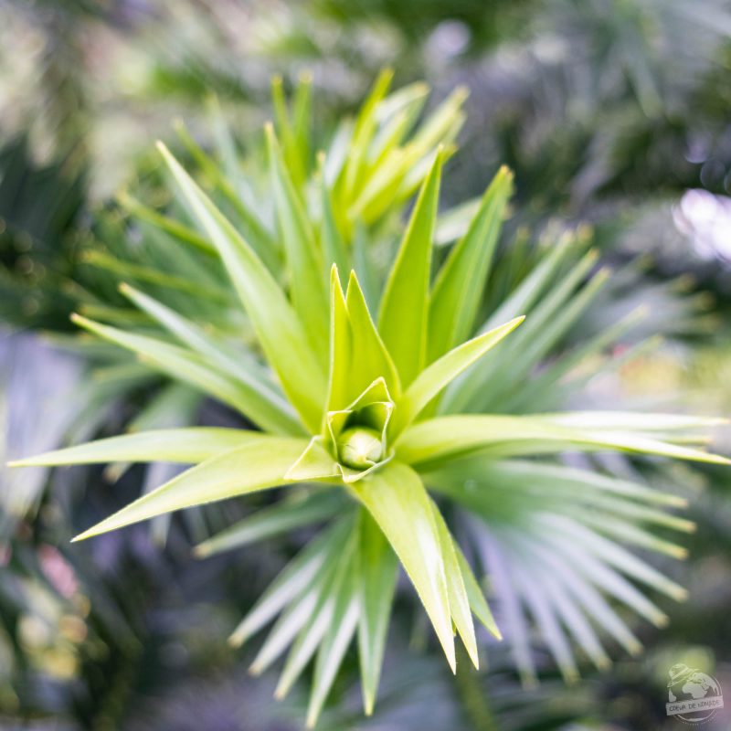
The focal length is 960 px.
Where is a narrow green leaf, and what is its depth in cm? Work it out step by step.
Pixel: (261, 306)
Endpoints: (163, 147), (319, 427)
Size in pixels = √((319 - 163)² + (427 - 147)²) = 321 px
True size ≈ 5.0 cm
Depth = focal length × true size / size in pixels = 960 × 5.0 / 321 = 15.0 cm
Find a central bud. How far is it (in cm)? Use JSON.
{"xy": [360, 448], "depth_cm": 14.5}
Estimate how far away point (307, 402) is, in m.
0.154
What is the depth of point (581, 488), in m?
0.167
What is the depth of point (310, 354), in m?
0.153
